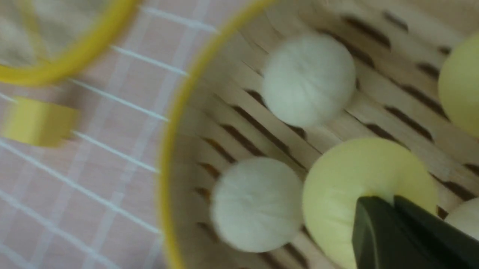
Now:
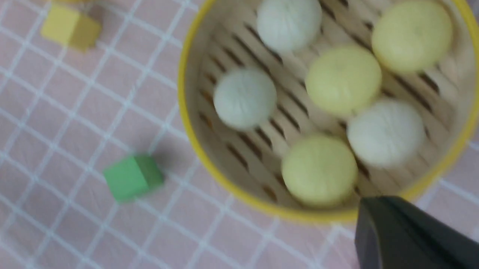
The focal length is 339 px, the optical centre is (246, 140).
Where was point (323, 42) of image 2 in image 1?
[362, 101]
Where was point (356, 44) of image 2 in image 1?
[413, 99]
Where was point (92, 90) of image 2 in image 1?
[74, 193]
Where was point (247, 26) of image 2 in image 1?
[251, 92]
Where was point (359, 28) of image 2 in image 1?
[413, 76]
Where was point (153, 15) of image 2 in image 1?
[134, 90]
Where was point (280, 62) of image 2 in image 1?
[302, 136]
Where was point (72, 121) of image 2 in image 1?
[52, 233]
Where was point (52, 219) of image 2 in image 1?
out of view
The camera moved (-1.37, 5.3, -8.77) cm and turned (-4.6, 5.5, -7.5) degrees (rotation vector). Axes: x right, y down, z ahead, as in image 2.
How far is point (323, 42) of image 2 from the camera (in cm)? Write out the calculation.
Match in image 1: (362, 101)
Lens distortion: small
With the camera's turn undone = (362, 101) rotated by (4.6, -5.5, 7.5) degrees = (334, 88)
Disparity in y = 88 − 42 = 46 px
Pixels from centre = 88 − 140 = -52 px
Depth = (focal length × move down − pixels from centre × move ahead) / disparity = (339 × 5.3 − (-52) × (-8.77)) / 46 = (1796.7 − 456.04) / 46 = 1340.66 / 46 = 29.1 cm
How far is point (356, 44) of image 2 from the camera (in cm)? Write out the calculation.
Match in image 1: (413, 99)
Lens distortion: small
With the camera's turn undone = (413, 99) rotated by (4.6, -5.5, 7.5) degrees = (381, 93)
Disparity in y = 93 − 44 = 49 px
Pixels from centre = 93 − 140 = -47 px
Depth = (focal length × move down − pixels from centre × move ahead) / disparity = (339 × 5.3 − (-47) × (-8.77)) / 49 = (1796.7 − 412.19) / 49 = 1384.51 / 49 = 28.3 cm
